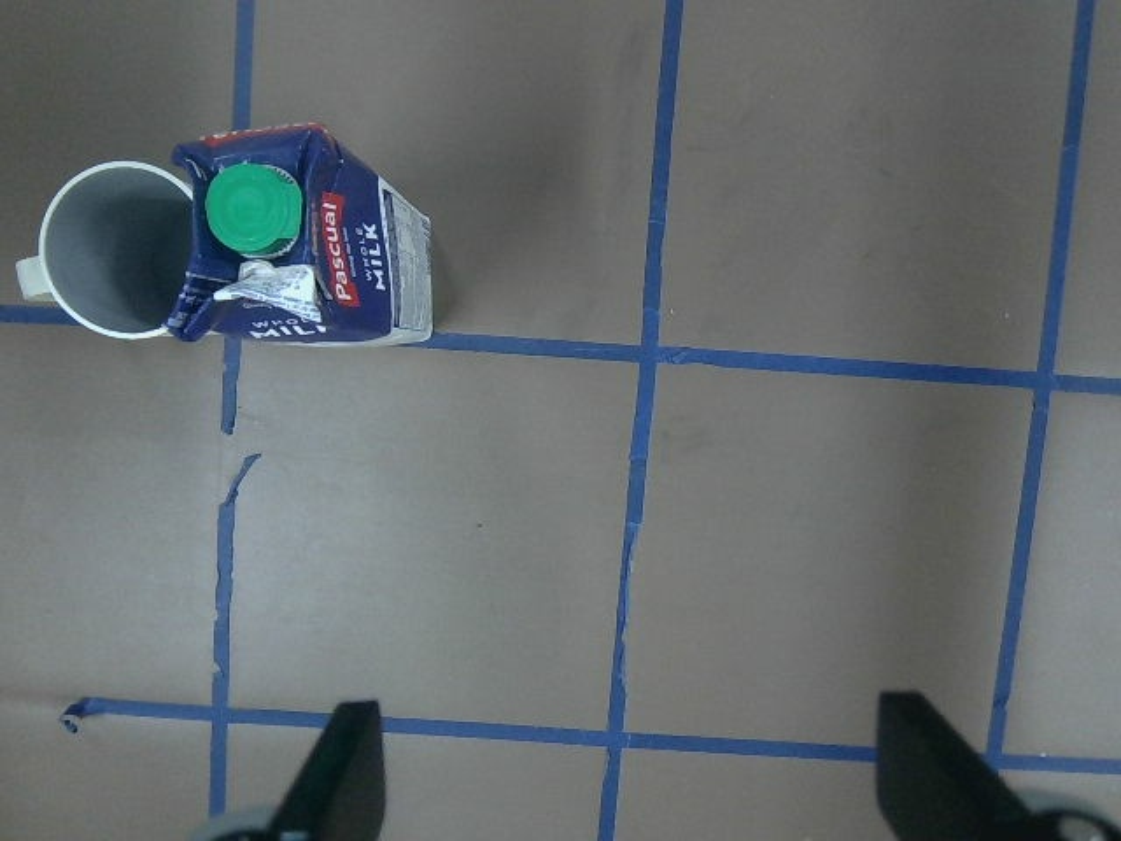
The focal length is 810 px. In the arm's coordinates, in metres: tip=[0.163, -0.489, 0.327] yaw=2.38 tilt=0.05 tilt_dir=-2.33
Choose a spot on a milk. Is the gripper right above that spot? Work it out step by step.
Milk: pixel (298, 239)
Where the gripper would land: (586, 495)
Gap right in the image ≈ -0.103 m
Gap up in the image ≈ 0.118 m
Image right, in the arm's axes = (cos(yaw), sin(yaw)) = (cos(2.38), sin(2.38)) = (-0.724, 0.690)
Image up, in the arm's axes = (-sin(yaw), cos(yaw)) = (-0.690, -0.724)
Move = gap right * image right + gap up * image up = -0.103 * (-0.724, 0.690) + 0.118 * (-0.690, -0.724) = (-0.007, -0.157) m
New position = tip + move = (0.163, -0.489) + (-0.007, -0.157) = (0.156, -0.646) m
Length of the move = sqrt((-0.007)^2 + (-0.157)^2) = 0.157 m
Lined up (within 0.02 m)? 0.157 >= 0.02, so no
